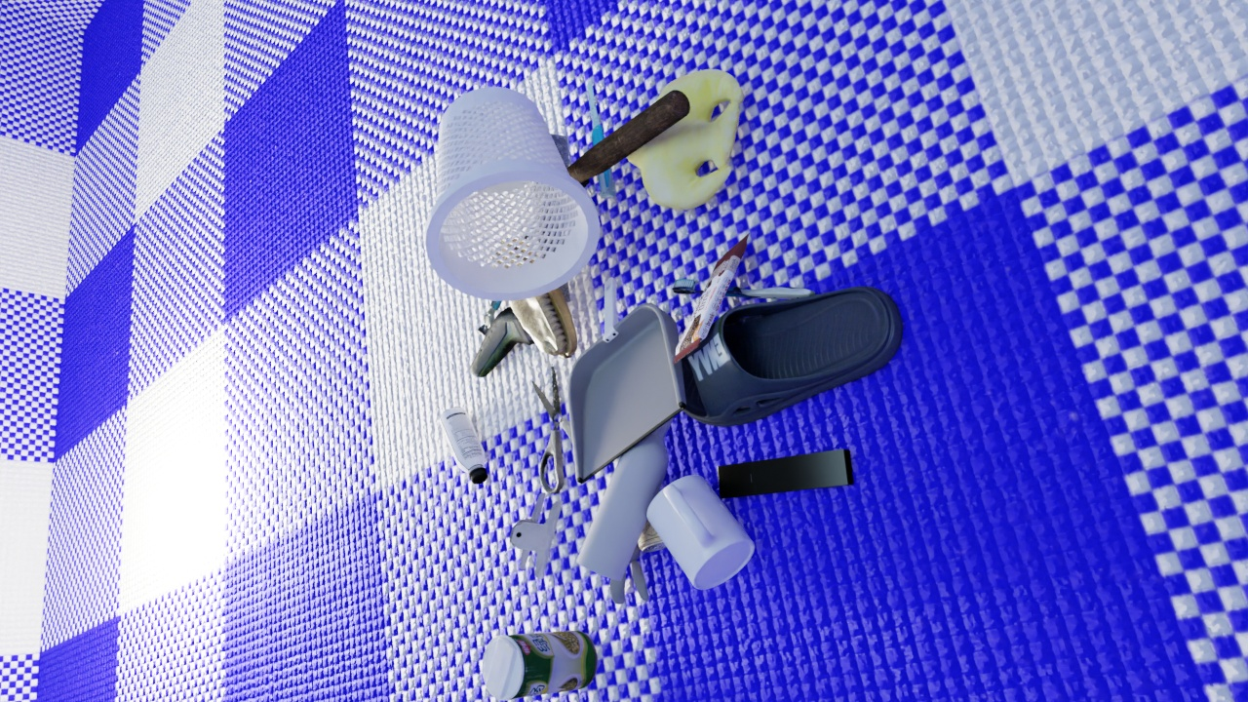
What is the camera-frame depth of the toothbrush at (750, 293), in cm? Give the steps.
Edges: (672, 286), (813, 295)
True size parallel to the image plane ≈ 15.3 cm
Size in pixels = √((813 − 672)² + (295 − 286)²) = 141 px
Focal length ≈ 890 px
Distance = focal length × true size ÷ size in pixels = 890 × 15.3 ÷ 141 = 96.6 cm
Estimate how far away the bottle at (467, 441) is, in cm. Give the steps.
Edges: (451, 408), (480, 483)
True size parallel to the image plane ≈ 11.1 cm
Size in pixels = √((480 − 451)² + (483 − 408)²) = 80 px
Distance = focal length × true size ÷ size in pixels = 890 × 11.1 ÷ 80 = 123.5 cm
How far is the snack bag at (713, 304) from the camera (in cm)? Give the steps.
Edges: (743, 236), (682, 359)
True size parallel to the image plane ≈ 14.4 cm
Size in pixels = √((743 − 682)² + (359 − 236)²) = 137 px
Distance = focal length × true size ÷ size in pixels = 890 × 14.4 ÷ 137 = 93.5 cm
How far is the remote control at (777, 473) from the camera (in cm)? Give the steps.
Edges: (718, 481), (852, 466)
True size parallel to the image plane ≈ 13.5 cm
Size in pixels = √((852 − 718)² + (481 − 466)²) = 135 px
Distance = focal length × true size ÷ size in pixels = 890 × 13.5 ÷ 135 = 89.0 cm
